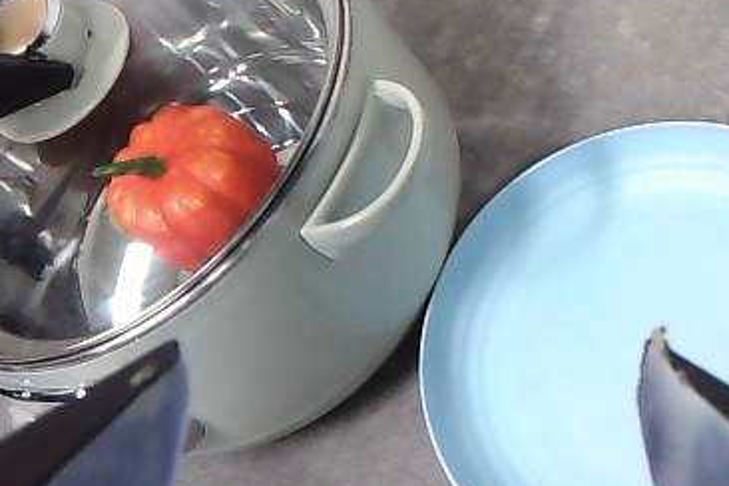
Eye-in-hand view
I need to know whether the orange-red pumpkin at pixel x=190, y=180 is less than 20 centimeters from the hand's fingertips. (Y/N) N
